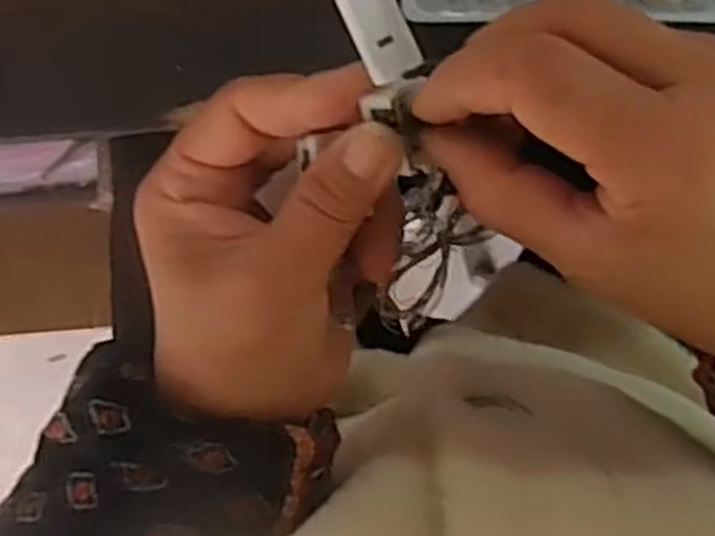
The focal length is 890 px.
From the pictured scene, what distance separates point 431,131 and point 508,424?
0.109 metres

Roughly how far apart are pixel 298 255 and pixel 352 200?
0.071 feet

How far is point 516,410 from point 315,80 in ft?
0.445

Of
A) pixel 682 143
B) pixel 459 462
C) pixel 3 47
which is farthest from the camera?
pixel 3 47

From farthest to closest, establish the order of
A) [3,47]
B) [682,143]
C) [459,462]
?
[3,47] → [459,462] → [682,143]

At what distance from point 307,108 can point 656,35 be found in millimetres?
97

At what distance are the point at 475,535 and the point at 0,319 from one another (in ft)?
2.298

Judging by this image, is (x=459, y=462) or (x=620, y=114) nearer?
(x=620, y=114)

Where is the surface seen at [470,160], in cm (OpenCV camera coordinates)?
(3.1, -3.0, 24.1)

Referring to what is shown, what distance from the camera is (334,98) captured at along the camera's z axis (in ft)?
0.810

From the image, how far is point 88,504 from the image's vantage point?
0.279 metres

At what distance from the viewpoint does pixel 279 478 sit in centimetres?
28.2

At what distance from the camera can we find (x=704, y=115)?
0.195 meters

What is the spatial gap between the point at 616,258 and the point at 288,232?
0.291 ft

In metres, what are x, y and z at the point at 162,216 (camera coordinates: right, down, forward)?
(-0.058, -0.016, 0.265)

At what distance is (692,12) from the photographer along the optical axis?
0.336 meters

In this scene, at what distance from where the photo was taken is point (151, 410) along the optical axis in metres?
0.271

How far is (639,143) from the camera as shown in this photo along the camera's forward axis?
0.194 meters

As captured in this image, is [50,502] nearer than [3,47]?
Yes

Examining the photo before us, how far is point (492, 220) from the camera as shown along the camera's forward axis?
24.1 cm

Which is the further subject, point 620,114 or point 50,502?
point 50,502

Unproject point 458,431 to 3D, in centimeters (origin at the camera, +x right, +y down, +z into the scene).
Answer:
(3.3, 5.2, 29.7)

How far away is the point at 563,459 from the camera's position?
0.277 metres
